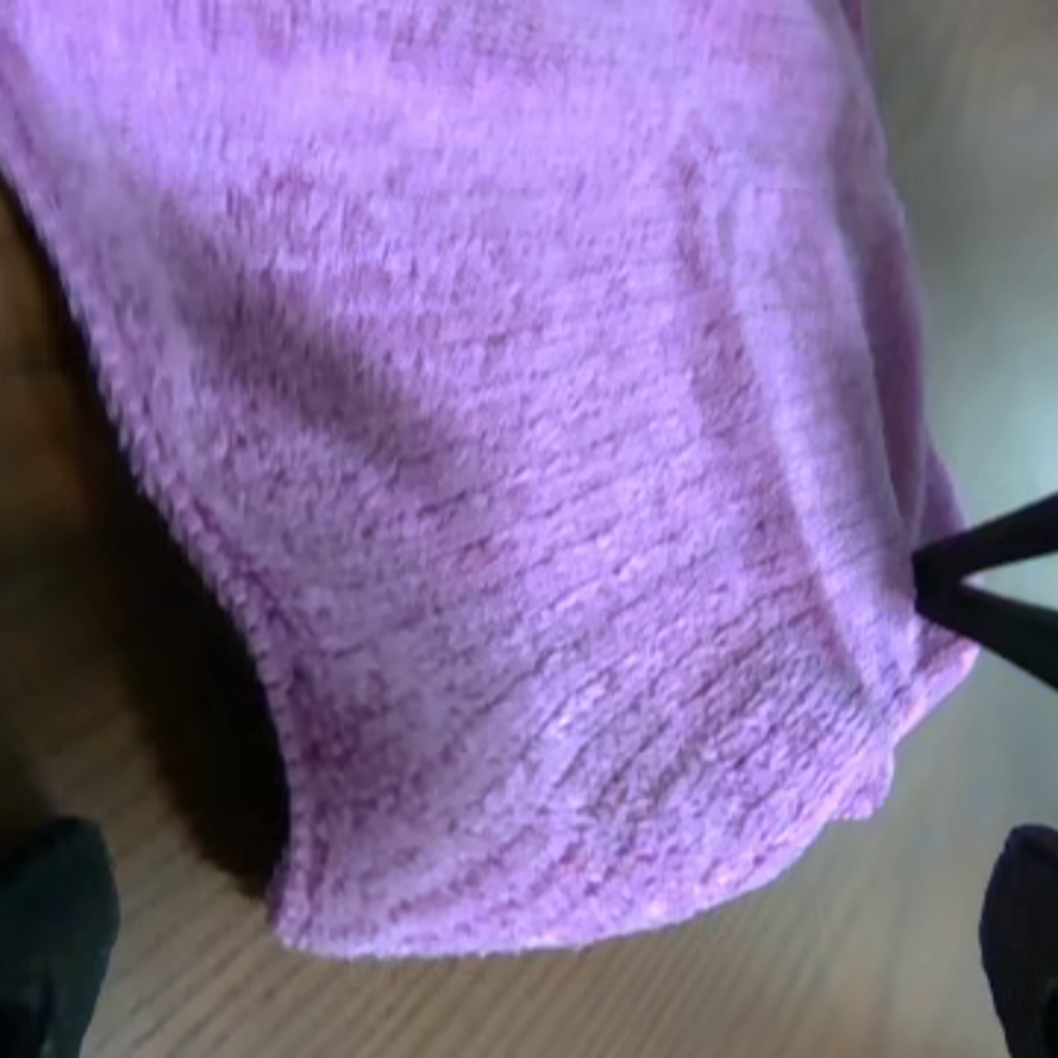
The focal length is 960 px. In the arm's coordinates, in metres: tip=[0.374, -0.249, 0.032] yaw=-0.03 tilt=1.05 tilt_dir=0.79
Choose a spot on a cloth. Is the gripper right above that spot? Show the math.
Cloth: at (477, 245)
Where the gripper would land: (351, 848)
Error right in the image ≈ 0.024 m
Error up in the image ≈ 0.092 m
Image right, in the arm's axes = (cos(yaw), sin(yaw)) = (cos(-0.03), sin(-0.03)) = (1.000, -0.030)
Image up, in the arm's axes = (-sin(yaw), cos(yaw)) = (0.030, 1.000)
Move = error right × image right + error up × image up = 0.024 × (1.000, -0.030) + 0.092 × (0.030, 1.000) = (0.027, 0.091) m
Goal = tip + move = (0.374, -0.249) + (0.027, 0.091) = (0.401, -0.158) m
Distance to move = √(0.027² + 0.091²) = 0.095 m
Lined up (within 0.02 m)? 0.095 ≥ 0.02, so no
